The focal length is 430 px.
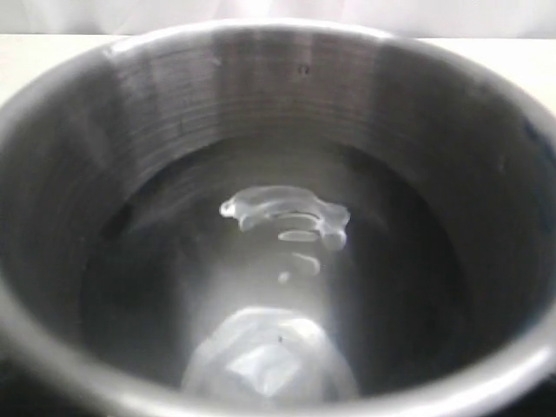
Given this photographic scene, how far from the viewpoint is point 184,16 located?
1.241 feet

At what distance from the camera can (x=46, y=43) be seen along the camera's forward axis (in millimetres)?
361

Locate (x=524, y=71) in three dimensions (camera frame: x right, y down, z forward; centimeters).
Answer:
(20.2, -9.6, 35.2)

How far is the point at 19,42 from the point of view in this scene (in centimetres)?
36.2

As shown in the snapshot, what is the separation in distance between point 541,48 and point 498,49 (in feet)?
0.137

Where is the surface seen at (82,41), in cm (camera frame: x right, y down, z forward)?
(-16.4, -12.6, 36.6)

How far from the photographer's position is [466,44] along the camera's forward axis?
386 mm

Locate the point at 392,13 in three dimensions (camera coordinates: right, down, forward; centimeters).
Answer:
(10.5, -16.0, 39.2)

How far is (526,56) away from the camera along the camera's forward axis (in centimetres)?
37.2

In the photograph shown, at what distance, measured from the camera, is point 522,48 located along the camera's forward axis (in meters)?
0.386

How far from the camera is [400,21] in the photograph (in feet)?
1.304

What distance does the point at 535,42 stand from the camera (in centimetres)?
39.6

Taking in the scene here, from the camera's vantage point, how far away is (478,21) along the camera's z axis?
40.4cm
